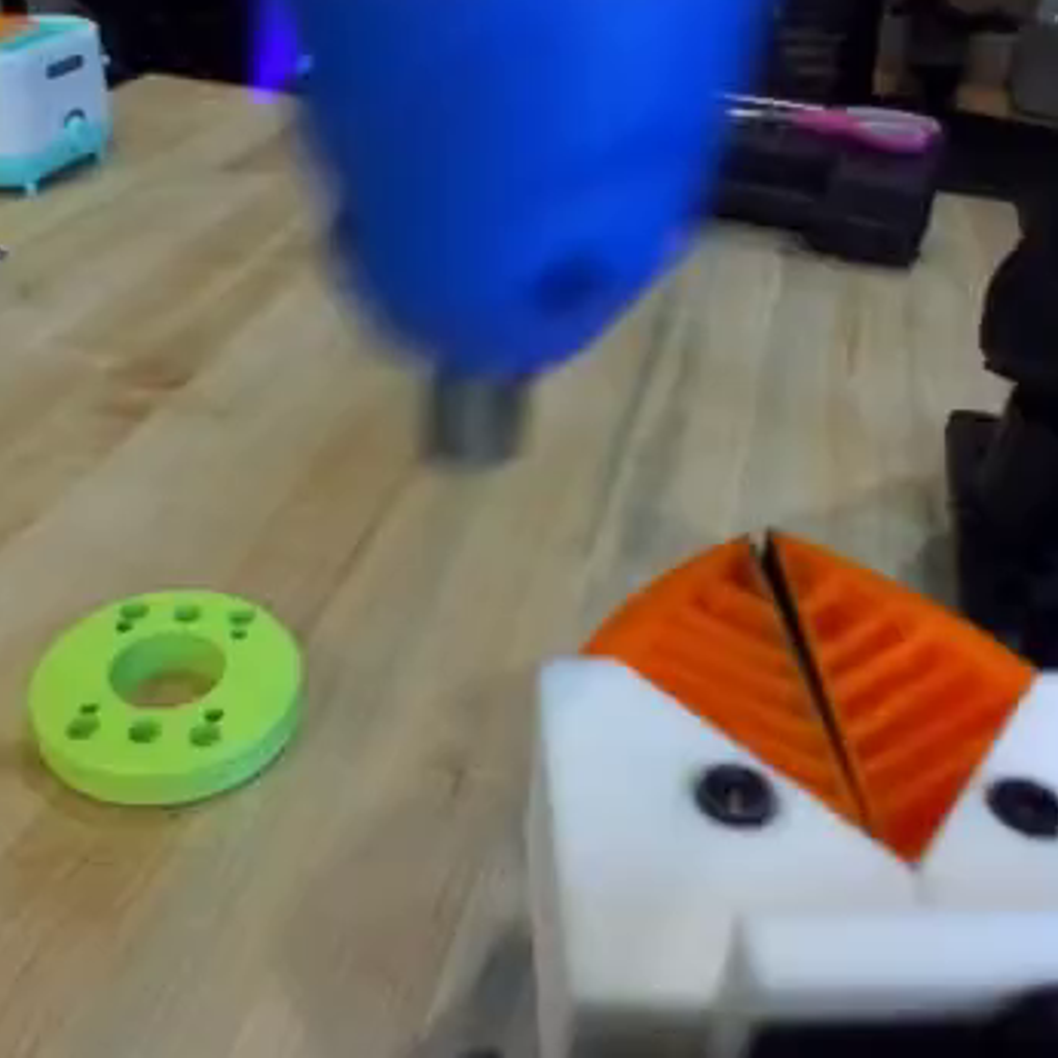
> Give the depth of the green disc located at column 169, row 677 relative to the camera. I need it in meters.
0.392
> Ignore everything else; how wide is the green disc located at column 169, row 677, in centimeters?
8.7
